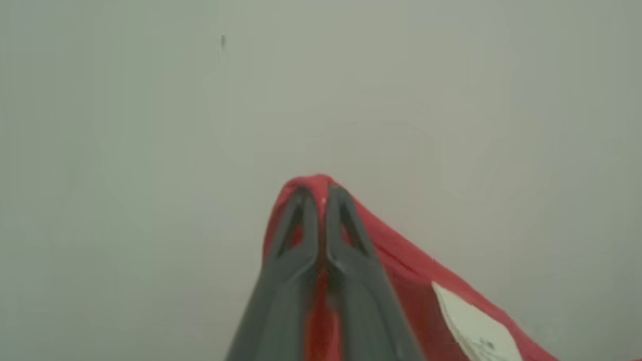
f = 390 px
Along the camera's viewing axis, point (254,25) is 28.2 cm out.
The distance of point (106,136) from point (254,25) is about 13.2 cm.
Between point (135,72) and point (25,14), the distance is 7.2 cm.
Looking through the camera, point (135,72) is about 26.1 cm away.
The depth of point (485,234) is 40.6 cm.
